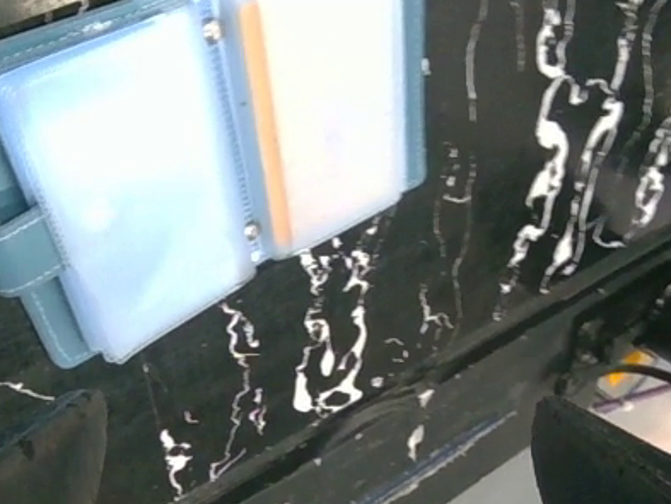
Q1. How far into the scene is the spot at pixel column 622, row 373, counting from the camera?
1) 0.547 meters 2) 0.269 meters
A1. 1)

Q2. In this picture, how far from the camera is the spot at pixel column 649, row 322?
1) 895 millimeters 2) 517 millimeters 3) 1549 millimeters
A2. 2)

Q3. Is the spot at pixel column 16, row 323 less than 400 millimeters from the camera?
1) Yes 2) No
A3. 1)

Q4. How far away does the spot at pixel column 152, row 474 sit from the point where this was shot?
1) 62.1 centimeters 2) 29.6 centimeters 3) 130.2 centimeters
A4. 2)

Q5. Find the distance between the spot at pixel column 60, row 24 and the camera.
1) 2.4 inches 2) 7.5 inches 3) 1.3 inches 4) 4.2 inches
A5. 2)

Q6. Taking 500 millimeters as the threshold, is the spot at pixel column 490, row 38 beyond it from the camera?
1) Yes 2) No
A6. 2)

